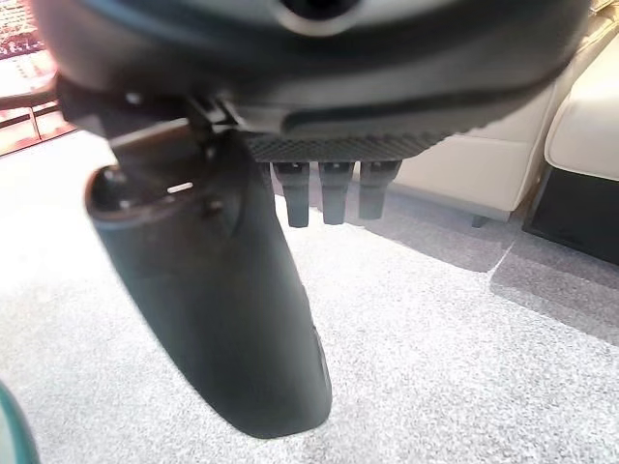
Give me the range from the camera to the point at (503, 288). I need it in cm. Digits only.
55.8
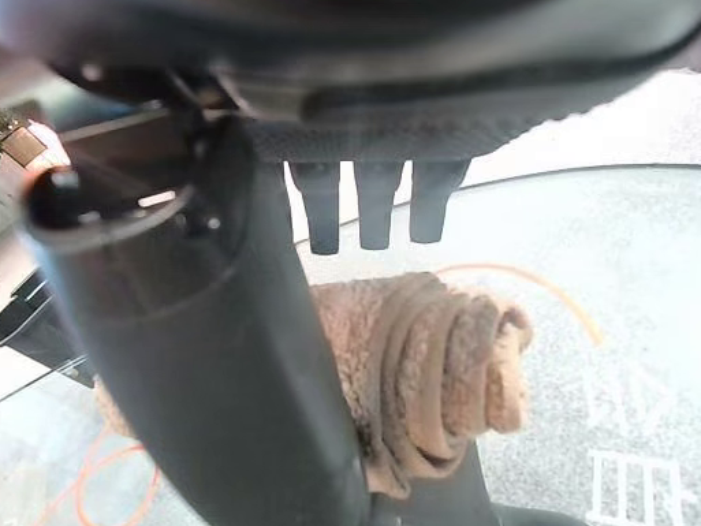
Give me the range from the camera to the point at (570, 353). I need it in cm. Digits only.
16.5
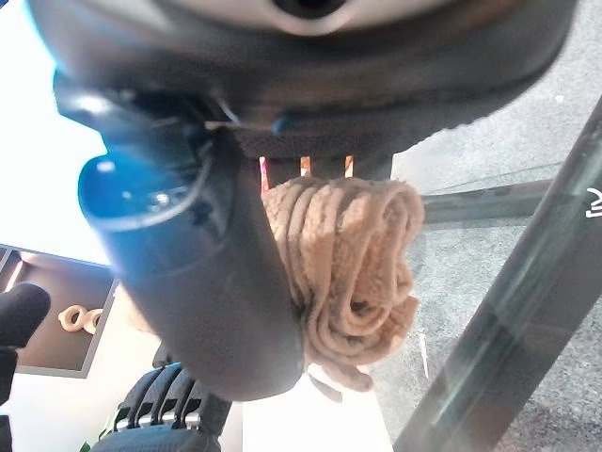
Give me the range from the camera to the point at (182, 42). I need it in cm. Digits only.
4.2
